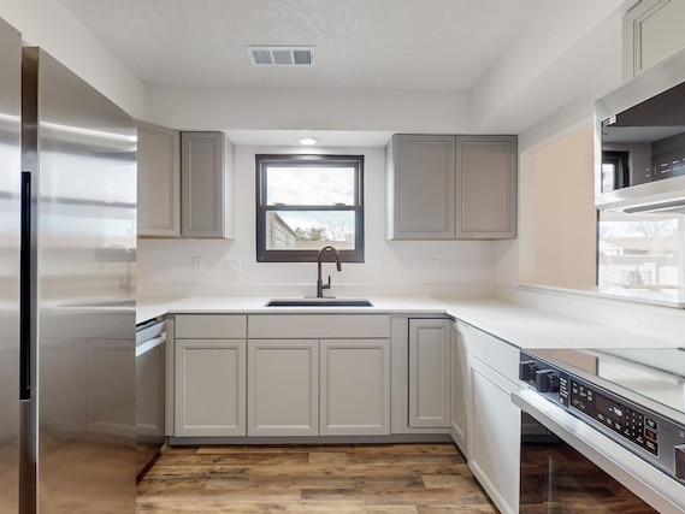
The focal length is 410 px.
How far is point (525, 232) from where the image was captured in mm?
2839

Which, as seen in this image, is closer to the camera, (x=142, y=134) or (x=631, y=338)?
(x=631, y=338)

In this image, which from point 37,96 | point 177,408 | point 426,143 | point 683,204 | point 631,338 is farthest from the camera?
point 426,143

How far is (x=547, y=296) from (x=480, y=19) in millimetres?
1553

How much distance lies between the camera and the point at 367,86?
106 inches

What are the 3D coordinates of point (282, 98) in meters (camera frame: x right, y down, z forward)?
(-0.40, -1.05, 2.71)

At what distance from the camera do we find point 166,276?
303cm

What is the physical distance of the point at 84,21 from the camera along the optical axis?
6.33ft

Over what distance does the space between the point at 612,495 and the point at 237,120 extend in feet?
8.53

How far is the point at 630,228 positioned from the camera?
3.15m

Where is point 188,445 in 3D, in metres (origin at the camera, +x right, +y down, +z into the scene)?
(-0.94, 1.15, 2.48)

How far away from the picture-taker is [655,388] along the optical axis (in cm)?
109

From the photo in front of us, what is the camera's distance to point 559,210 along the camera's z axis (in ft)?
10.1

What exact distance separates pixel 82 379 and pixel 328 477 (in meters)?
1.46

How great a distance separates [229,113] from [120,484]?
2152mm

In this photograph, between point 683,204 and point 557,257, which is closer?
point 683,204

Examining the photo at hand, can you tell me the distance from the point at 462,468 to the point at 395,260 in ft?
4.79

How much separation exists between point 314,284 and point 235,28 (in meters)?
1.77

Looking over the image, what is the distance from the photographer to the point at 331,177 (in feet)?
10.5

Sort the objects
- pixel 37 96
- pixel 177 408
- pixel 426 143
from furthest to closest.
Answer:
pixel 426 143 → pixel 177 408 → pixel 37 96

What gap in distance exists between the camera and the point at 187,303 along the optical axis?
2633 millimetres

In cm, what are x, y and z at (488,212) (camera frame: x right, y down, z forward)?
(100, -31, 289)

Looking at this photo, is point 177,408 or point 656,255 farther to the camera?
point 656,255
